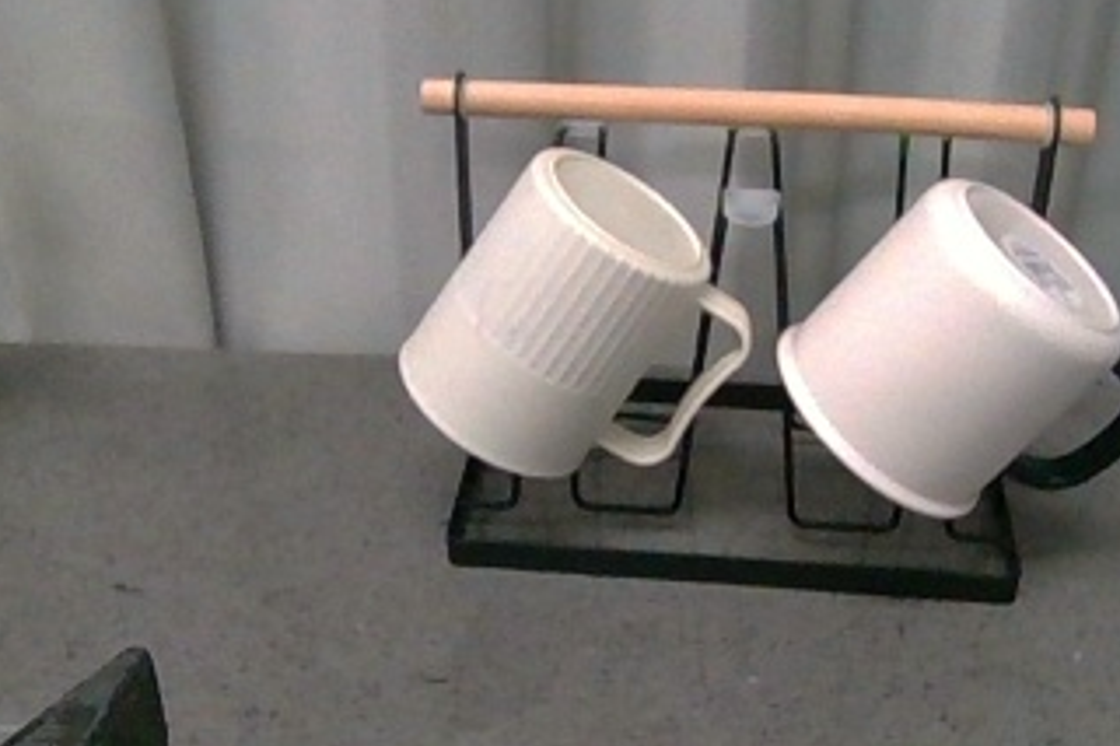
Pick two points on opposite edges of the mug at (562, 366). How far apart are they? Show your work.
Real size: about 11.6 cm
Endpoints: (492, 465), (674, 208)
Apparent size = sqrt((674 - 492)^2 + (465 - 208)^2) = 315 px
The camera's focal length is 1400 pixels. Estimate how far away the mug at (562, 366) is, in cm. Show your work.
Distance = focal length * real size / apparent size = 1400 * 11.6 / 315 = 51.6 cm
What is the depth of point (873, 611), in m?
0.535
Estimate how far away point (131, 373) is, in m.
0.687
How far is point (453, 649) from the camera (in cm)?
51.5
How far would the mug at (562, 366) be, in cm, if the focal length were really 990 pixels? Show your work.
Distance = focal length * real size / apparent size = 990 * 11.6 / 315 = 36.5 cm
